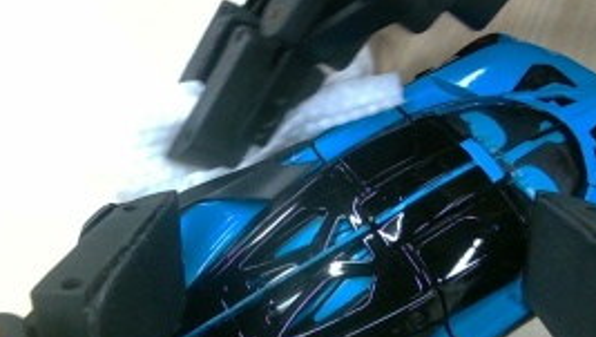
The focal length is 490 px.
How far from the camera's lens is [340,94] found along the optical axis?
0.12 metres

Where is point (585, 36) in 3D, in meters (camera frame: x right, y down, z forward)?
(0.099, -0.045, 0.165)

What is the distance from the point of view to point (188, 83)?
0.401ft

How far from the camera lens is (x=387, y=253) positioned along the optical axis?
94 mm

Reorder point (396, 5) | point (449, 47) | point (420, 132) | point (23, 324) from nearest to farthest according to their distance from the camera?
point (23, 324) < point (396, 5) < point (420, 132) < point (449, 47)

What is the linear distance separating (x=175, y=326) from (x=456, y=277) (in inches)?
2.12

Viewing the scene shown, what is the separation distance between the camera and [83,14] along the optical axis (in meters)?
0.18

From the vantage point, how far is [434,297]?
9.2cm

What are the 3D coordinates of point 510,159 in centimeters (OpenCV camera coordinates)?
(4.9, -0.2, 11.2)

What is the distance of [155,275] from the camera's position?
0.242 ft

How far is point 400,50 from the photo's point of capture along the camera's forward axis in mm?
165

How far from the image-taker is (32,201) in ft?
0.46

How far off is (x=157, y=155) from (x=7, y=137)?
0.203 feet

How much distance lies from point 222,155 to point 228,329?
0.145 feet

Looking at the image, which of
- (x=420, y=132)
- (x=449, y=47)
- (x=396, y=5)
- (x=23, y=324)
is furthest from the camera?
(x=449, y=47)

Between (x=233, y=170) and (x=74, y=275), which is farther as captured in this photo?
(x=233, y=170)

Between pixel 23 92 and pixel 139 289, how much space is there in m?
0.12

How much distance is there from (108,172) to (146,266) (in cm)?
6.0

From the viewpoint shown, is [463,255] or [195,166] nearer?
[463,255]

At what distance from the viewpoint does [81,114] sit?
0.510 ft

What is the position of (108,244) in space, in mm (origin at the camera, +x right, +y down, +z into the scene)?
(-26, 11, 68)

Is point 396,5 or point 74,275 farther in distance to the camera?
point 396,5
